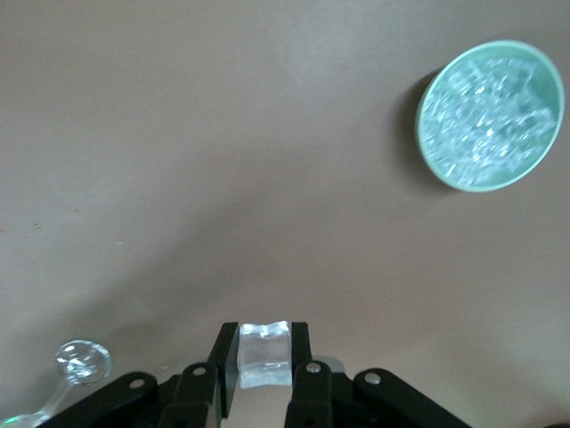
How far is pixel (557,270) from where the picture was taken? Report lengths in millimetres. Roughly 426 mm
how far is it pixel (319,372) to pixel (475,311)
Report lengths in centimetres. Roughly 40.8 cm
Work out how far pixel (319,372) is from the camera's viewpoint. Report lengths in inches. Roughly 4.5 in
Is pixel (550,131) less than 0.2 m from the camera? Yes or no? No
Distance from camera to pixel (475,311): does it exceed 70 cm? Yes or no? No
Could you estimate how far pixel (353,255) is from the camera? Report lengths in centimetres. Roughly 41.6 cm
